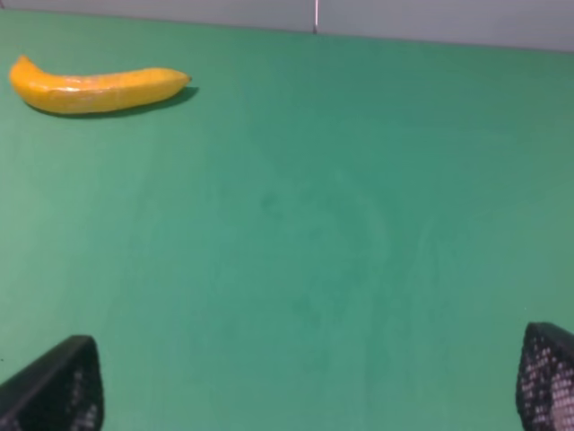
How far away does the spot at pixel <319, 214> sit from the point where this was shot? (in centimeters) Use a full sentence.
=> Looking through the camera, the spot at pixel <319, 214> is about 48.1 centimeters away.
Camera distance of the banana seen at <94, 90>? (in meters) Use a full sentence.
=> From the lens, the banana seen at <94, 90> is about 0.541 meters away.
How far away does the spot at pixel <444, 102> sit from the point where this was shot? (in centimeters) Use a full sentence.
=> Along the camera's viewing axis, the spot at pixel <444, 102> is 58.8 centimeters out.
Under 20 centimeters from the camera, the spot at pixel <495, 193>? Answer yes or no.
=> No
